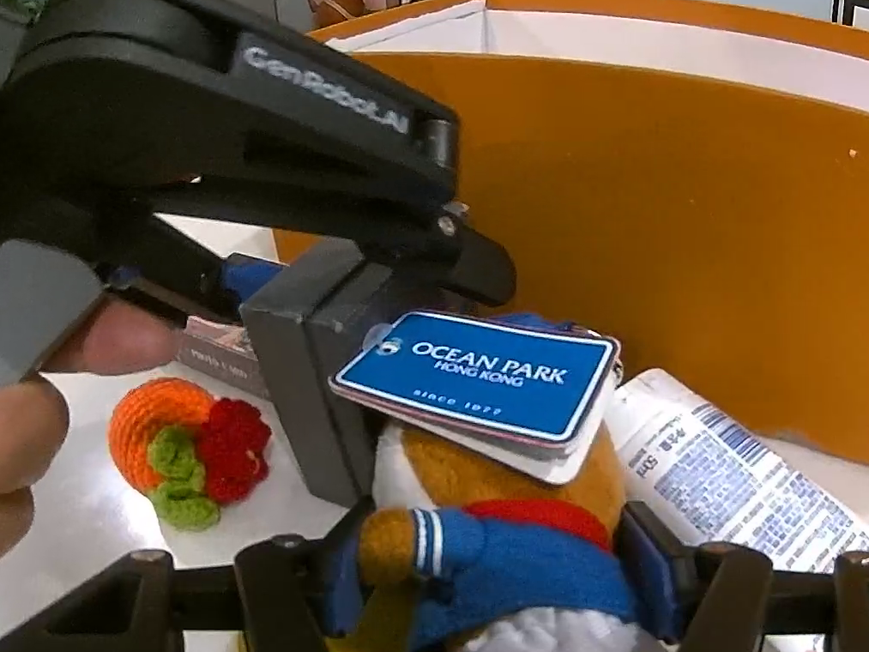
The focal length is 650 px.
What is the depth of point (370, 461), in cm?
17.7
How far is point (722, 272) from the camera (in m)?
0.18
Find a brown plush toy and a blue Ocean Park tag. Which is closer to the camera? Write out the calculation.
Brown plush toy: pixel (514, 564), depth ~ 10.3 cm
Blue Ocean Park tag: pixel (518, 383), depth ~ 12.4 cm
Comparison: 10.3 < 12.4
Closer: brown plush toy
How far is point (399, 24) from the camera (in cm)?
29.9
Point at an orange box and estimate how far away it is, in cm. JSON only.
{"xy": [814, 220], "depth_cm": 15.8}
